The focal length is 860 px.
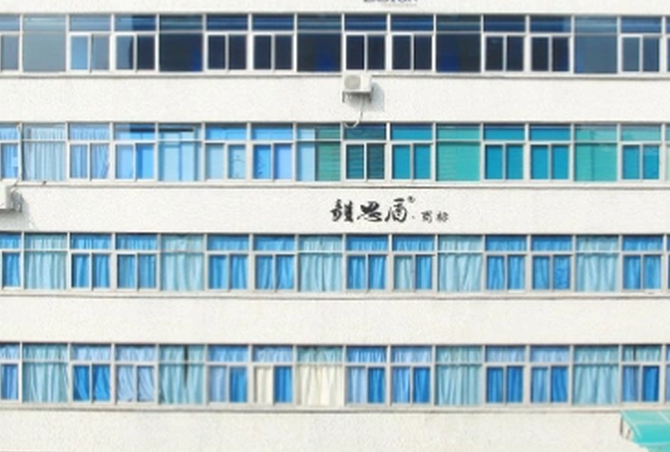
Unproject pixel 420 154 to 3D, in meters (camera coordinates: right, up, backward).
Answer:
(1.30, 1.09, -13.09)

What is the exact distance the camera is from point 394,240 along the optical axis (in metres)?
13.1

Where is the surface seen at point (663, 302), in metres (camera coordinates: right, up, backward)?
(5.06, -1.18, -13.03)

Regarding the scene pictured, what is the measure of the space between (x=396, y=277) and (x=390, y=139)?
6.88 ft

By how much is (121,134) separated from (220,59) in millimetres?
1890

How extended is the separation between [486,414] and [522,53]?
218 inches

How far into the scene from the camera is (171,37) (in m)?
13.3

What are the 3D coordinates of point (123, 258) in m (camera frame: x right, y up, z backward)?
(-3.22, -0.49, -13.49)

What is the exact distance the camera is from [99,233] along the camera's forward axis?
13.5 meters

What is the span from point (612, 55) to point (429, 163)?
3.30 meters

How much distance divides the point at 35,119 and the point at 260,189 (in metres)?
3.59

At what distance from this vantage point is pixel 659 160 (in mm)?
12953

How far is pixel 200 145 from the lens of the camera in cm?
1326

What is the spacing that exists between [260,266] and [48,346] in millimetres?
3494

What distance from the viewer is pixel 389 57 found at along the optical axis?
514 inches

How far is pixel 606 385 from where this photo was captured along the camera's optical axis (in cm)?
1316

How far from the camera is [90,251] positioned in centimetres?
1348

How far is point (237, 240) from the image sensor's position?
1333cm
